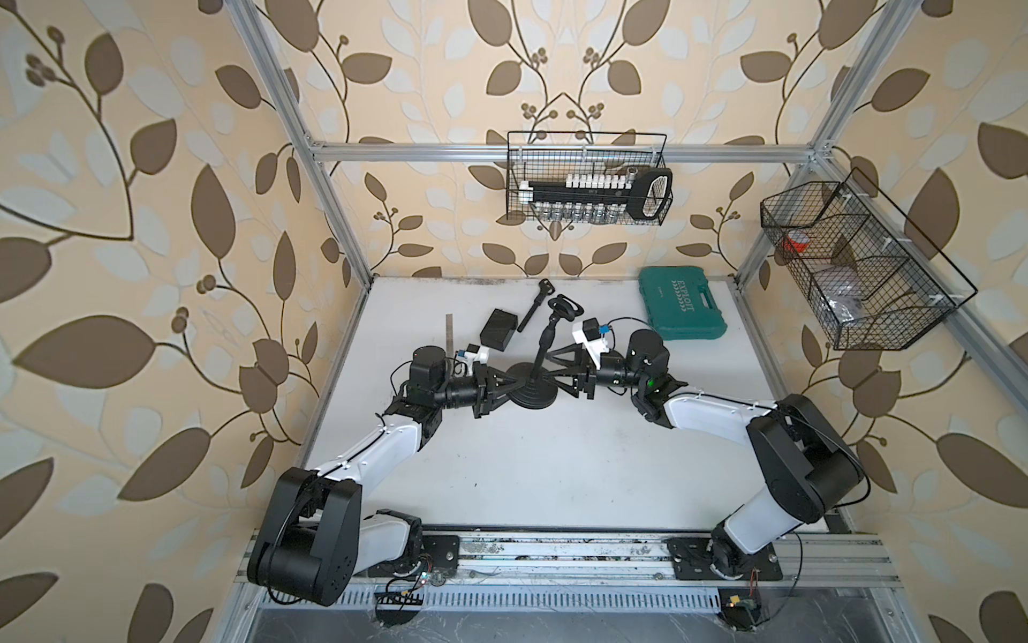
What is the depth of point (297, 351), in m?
0.926
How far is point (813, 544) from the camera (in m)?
0.784
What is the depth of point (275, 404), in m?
0.847
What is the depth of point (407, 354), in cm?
68.0
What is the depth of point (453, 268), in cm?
124.3
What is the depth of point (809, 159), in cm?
93.5
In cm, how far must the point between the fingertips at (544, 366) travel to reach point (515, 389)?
7.3
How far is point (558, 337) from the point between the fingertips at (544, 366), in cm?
9.0
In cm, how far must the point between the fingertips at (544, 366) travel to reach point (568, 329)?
10.7
